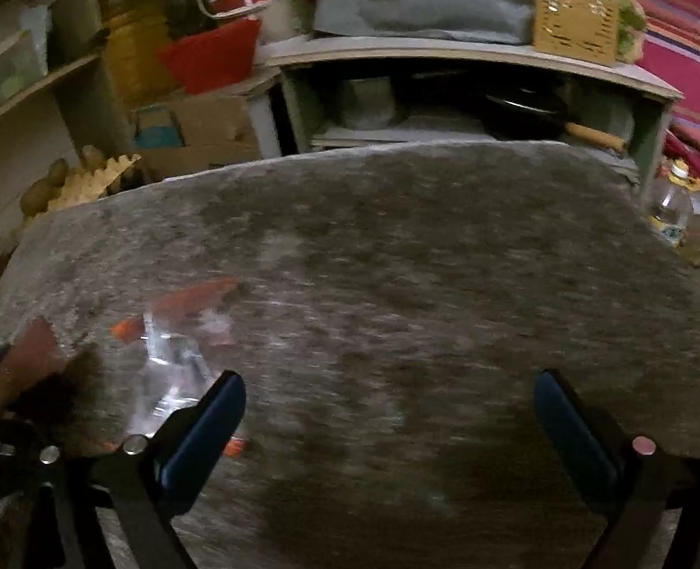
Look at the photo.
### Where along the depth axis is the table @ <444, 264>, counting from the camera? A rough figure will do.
20cm

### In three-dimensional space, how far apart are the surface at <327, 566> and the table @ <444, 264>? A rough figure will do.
17cm

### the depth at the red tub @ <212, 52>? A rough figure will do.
54cm

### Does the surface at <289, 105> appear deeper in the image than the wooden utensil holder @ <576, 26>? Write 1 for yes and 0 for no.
1

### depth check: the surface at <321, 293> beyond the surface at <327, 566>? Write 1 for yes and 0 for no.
1

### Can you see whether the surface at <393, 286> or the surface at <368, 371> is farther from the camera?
The surface at <393, 286>

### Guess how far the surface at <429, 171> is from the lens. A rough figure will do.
27cm

